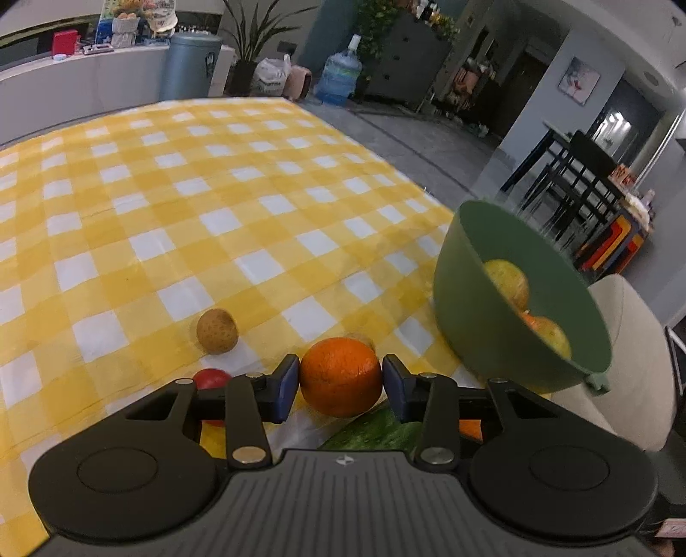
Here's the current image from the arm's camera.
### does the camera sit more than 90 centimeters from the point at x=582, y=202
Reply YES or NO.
YES

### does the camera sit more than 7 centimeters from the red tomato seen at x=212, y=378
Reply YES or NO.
YES

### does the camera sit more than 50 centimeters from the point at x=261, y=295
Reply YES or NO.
NO

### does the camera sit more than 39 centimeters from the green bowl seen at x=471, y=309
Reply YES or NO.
NO

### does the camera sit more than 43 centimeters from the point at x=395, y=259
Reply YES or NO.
NO

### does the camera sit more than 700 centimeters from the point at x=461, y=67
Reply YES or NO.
NO

